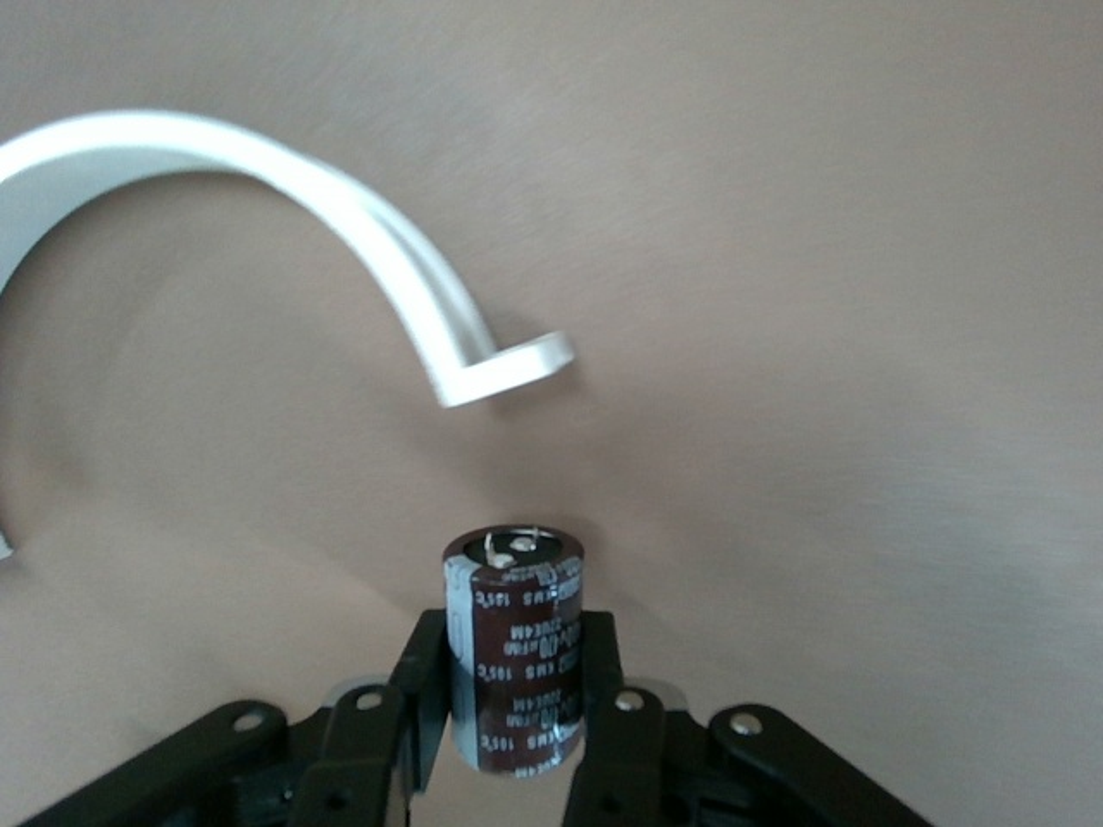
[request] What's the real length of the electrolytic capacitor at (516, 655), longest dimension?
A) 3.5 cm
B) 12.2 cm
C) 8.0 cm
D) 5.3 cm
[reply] D
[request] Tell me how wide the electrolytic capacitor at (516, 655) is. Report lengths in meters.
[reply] 0.027 m
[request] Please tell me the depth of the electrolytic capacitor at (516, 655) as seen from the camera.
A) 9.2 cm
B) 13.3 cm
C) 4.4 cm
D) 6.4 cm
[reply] B
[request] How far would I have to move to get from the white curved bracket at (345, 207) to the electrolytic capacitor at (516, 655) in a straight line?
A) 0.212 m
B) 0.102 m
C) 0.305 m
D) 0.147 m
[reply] B
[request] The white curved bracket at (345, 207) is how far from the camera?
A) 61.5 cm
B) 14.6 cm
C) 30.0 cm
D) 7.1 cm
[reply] B
